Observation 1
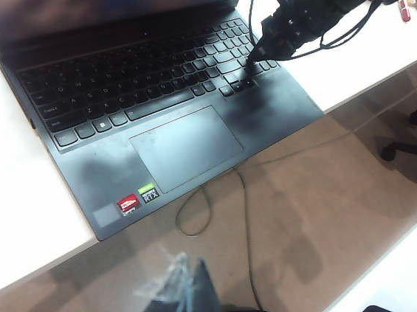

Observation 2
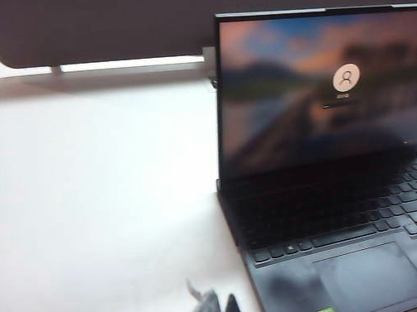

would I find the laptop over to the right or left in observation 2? Right.
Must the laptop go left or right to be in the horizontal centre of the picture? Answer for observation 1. Right.
